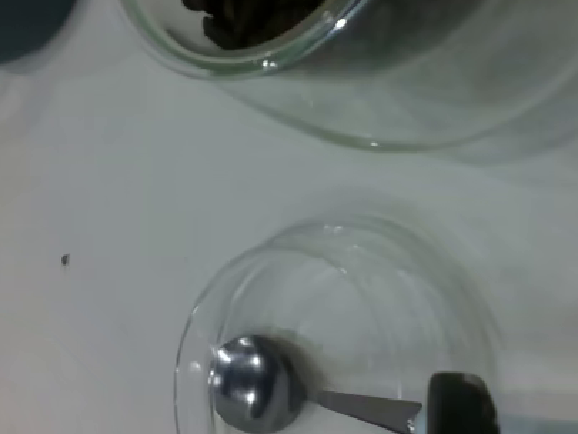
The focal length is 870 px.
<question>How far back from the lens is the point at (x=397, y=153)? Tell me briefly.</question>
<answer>Roughly 8.6 in from the viewpoint.</answer>
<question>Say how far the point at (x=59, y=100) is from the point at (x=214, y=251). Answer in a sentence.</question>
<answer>I'd say 3.9 in.</answer>
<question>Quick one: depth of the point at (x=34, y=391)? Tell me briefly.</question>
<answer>Looks like 12.4 in.</answer>
